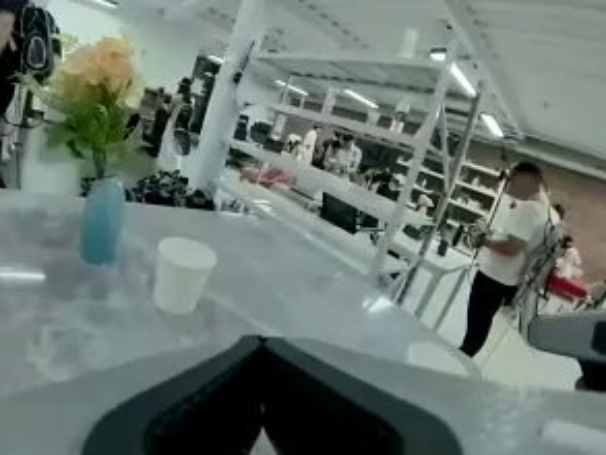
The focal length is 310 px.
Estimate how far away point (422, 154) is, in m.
1.46
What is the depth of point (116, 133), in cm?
37.4
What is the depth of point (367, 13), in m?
3.27
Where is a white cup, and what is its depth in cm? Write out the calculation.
Location: (183, 278)
Opposite edges: (156, 274), (209, 278)
Size in pixels = √((209 - 156)² + (278 - 274)²) = 53 px
True size ≈ 6.2 cm
Distance from the camera = focal length × true size / size in pixels = 310 × 6.2 / 53 = 36.3 cm
